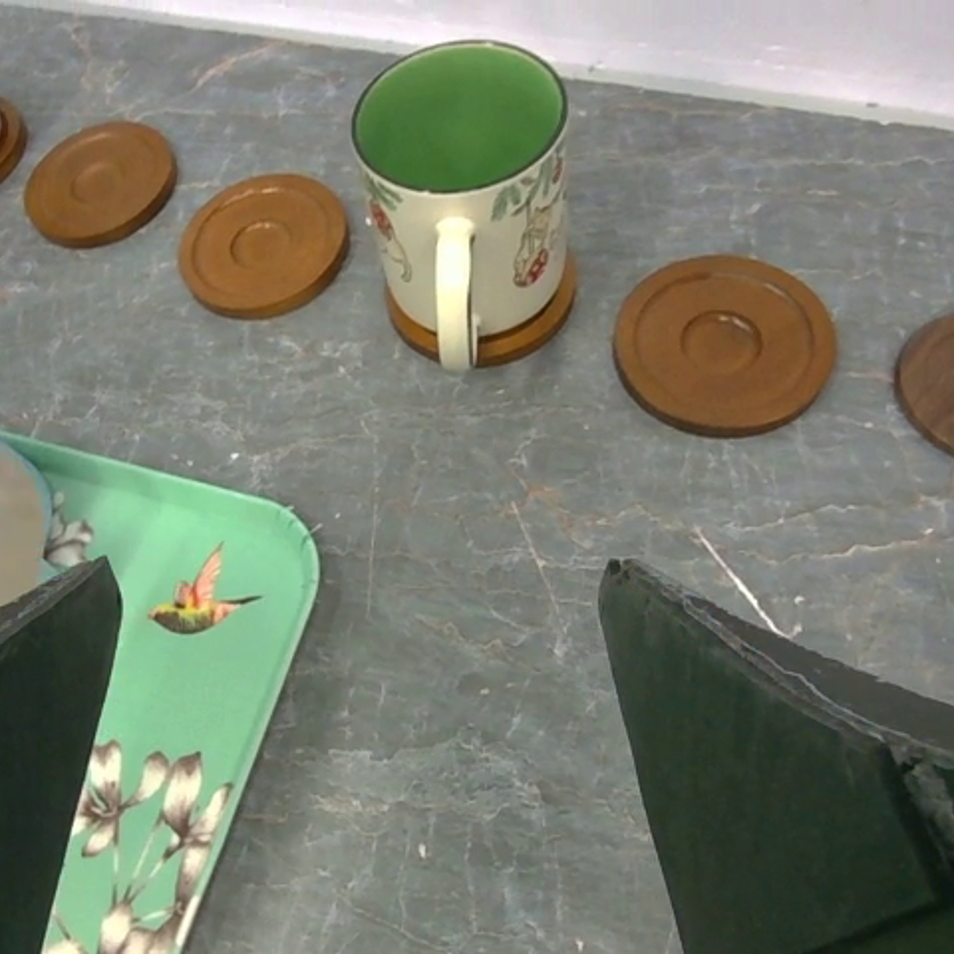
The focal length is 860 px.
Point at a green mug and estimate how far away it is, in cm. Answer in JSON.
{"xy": [460, 118], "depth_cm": 44.0}
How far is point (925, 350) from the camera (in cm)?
42.7
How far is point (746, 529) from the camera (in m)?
0.409
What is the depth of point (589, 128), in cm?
54.5
